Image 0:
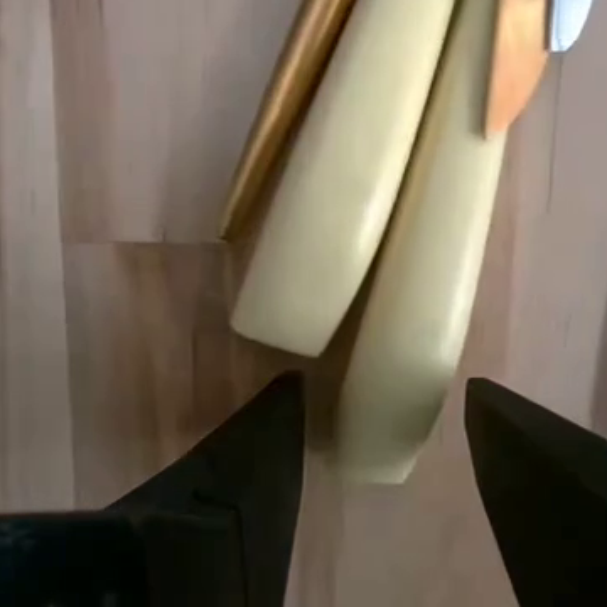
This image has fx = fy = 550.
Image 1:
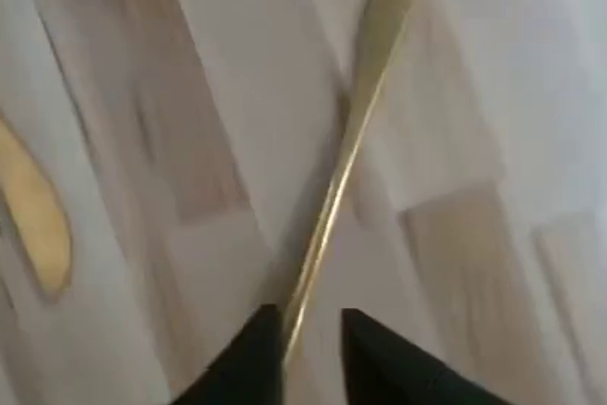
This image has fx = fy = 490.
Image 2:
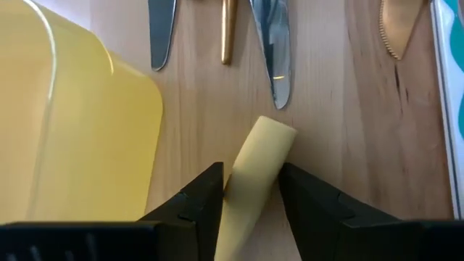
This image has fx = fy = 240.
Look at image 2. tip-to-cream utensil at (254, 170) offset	Left by 2 mm, up by 9 mm, back by 13 mm
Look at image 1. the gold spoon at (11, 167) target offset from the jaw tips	Left by 94 mm, up by 24 mm, forward by 55 mm
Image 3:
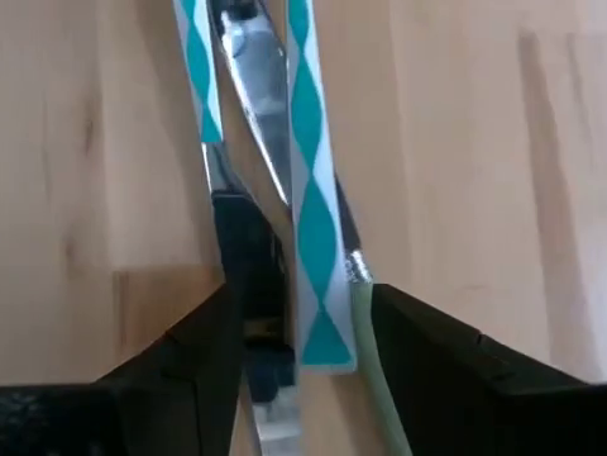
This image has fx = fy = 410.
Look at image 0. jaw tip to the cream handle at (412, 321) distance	21 mm
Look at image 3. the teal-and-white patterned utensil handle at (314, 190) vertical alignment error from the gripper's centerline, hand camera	Up by 24 mm
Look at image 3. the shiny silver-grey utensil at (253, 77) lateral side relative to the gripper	Left
